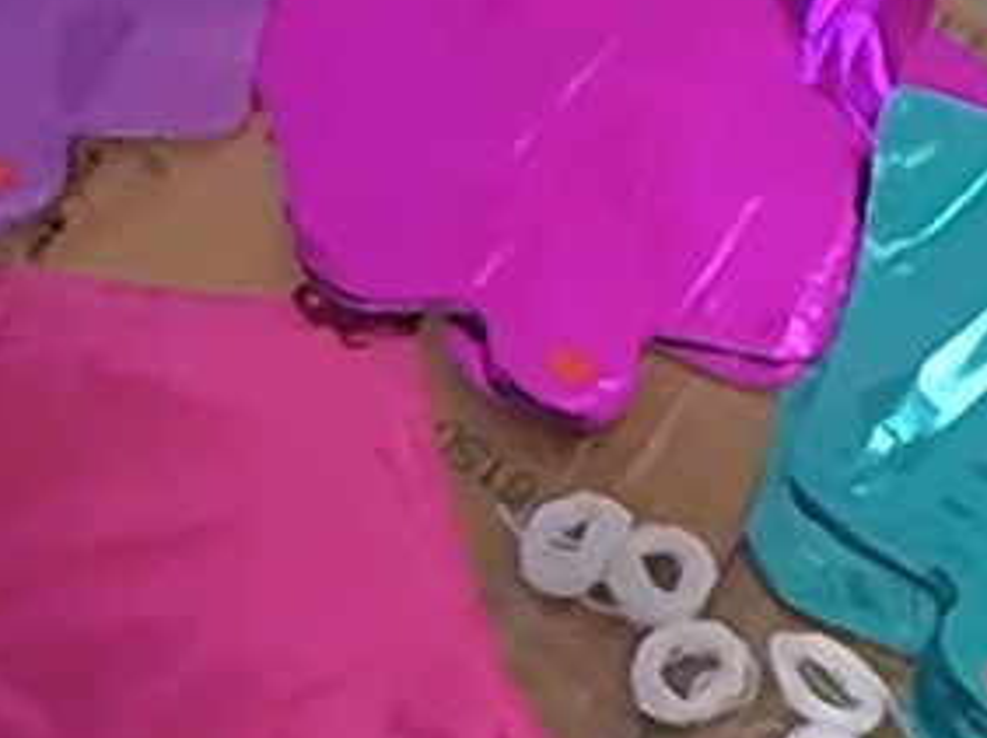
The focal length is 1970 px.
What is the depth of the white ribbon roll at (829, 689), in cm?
50.6
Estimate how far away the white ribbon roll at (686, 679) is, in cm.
50.6
